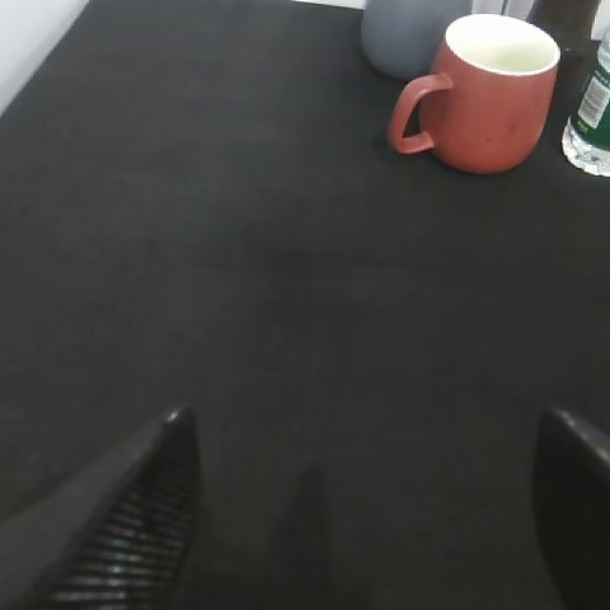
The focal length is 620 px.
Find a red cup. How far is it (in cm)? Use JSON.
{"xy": [487, 89], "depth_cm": 40.8}
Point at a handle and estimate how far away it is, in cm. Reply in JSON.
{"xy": [431, 83], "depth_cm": 41.4}
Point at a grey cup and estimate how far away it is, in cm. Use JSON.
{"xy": [403, 31], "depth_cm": 49.8}
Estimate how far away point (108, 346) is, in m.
0.326
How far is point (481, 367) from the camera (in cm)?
33.8
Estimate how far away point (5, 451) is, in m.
0.284
